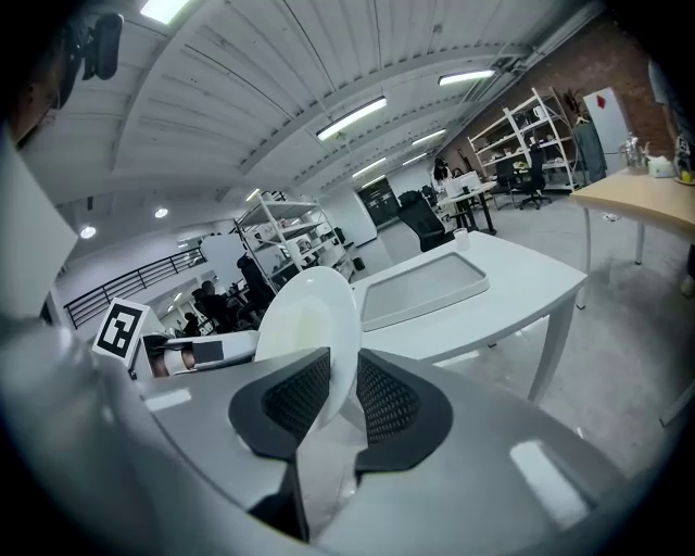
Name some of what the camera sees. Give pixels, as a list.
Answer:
- plate [310, 313]

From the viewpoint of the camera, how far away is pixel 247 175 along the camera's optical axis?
2220 mm

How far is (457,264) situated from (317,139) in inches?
130.61

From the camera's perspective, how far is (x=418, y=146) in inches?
157.99

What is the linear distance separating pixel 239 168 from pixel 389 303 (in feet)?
9.827

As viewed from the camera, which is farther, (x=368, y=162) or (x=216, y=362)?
(x=368, y=162)

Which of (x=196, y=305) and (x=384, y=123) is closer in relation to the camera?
(x=196, y=305)

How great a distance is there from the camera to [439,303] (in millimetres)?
354

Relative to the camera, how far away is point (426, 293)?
1.373 ft

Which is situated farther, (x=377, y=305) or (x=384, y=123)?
(x=384, y=123)

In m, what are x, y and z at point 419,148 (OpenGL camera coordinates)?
(2.200, 3.858, -4.036)

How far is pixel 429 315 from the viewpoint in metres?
0.359

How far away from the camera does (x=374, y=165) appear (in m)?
4.307

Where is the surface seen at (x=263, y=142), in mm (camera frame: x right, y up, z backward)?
(-1229, 1926, -1855)

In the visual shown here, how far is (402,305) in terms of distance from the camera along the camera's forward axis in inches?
16.99

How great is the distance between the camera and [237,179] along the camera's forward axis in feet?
6.971

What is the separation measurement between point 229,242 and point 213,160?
5540 millimetres

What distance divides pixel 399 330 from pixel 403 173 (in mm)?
5432
